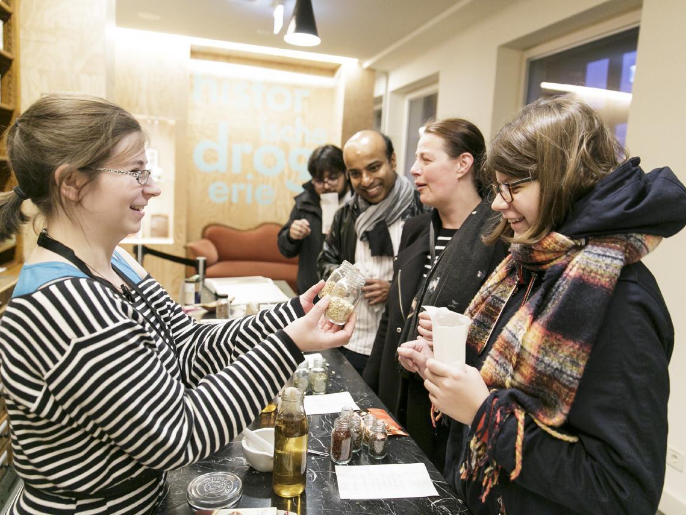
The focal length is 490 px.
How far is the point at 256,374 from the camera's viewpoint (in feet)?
3.23

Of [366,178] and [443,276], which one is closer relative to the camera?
[443,276]

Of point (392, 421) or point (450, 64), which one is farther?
point (450, 64)

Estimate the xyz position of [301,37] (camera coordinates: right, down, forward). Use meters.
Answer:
(-0.28, -1.46, 3.26)

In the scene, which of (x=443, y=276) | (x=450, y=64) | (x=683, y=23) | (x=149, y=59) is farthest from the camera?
(x=149, y=59)

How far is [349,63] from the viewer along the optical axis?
611 cm

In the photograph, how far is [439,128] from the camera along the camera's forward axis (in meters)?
1.96

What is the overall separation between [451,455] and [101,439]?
96cm

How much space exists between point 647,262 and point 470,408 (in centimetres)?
210

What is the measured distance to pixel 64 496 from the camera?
36.8 inches

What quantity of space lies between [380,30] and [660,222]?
4.28 metres

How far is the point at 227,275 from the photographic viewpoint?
233 inches

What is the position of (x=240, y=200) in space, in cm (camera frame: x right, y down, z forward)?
(-133, -74, 638)

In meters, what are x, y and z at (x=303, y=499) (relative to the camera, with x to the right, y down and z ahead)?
(-0.09, 0.56, 1.14)

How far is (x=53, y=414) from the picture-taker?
2.86ft

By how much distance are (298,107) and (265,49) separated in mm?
892

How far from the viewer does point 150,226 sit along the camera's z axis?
594 centimetres

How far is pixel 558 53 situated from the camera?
3642 millimetres

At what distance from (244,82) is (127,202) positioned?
18.6 feet

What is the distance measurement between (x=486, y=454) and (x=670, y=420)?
6.70 feet

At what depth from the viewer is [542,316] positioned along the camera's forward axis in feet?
3.33

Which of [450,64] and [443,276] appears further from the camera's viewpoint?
[450,64]

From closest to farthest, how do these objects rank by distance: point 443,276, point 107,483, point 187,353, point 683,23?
point 107,483 < point 187,353 < point 443,276 < point 683,23
